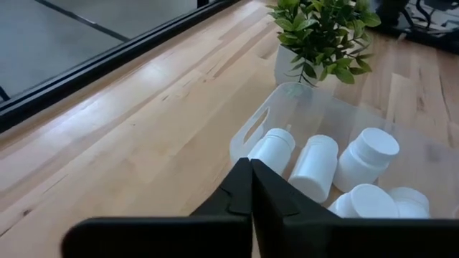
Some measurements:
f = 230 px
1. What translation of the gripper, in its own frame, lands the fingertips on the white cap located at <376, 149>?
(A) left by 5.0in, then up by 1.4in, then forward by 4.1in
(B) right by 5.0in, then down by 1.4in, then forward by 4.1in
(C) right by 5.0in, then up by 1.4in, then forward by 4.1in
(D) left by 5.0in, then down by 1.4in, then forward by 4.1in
B
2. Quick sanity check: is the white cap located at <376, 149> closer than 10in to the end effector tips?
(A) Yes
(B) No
A
